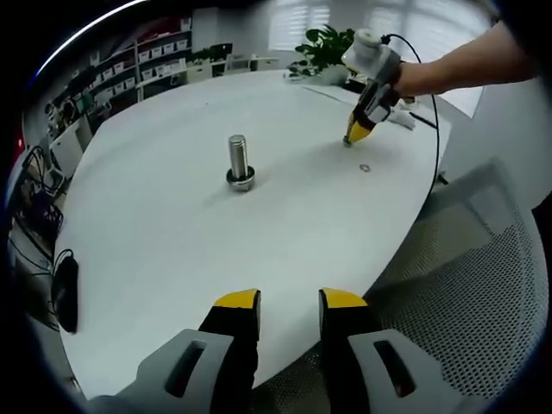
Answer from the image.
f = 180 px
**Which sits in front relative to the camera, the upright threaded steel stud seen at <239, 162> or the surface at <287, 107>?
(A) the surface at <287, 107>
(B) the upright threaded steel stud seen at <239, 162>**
(B) the upright threaded steel stud seen at <239, 162>

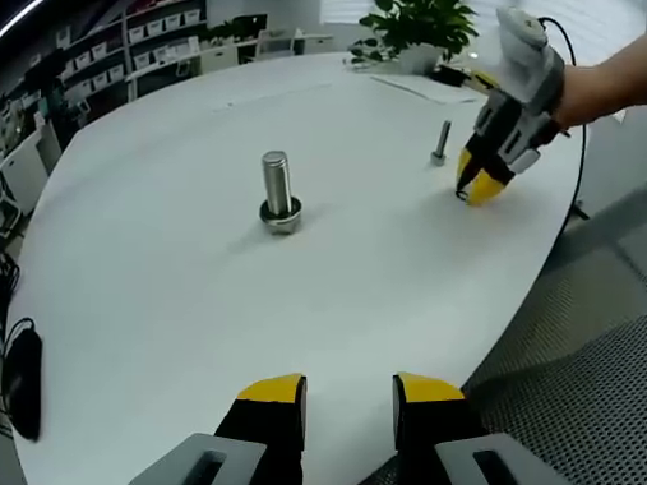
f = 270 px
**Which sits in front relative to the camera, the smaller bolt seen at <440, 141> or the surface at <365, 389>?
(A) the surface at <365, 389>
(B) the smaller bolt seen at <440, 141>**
(A) the surface at <365, 389>

